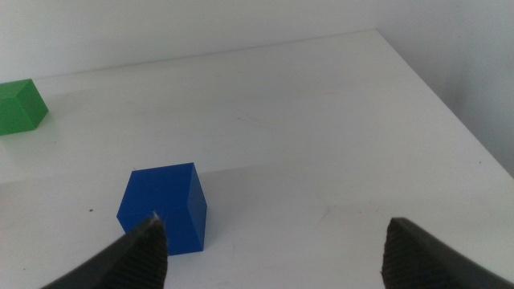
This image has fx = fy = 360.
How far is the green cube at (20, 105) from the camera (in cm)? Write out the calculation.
True size ≈ 6.9 cm
Opposite edges: (16, 81), (25, 130)
Size in pixels = √((25 − 16)² + (130 − 81)²) = 50 px
Depth = focal length × true size / size in pixels = 360 × 6.9 / 50 = 49.7 cm
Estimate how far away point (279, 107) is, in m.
0.443
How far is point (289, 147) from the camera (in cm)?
37.1
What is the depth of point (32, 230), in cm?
32.5
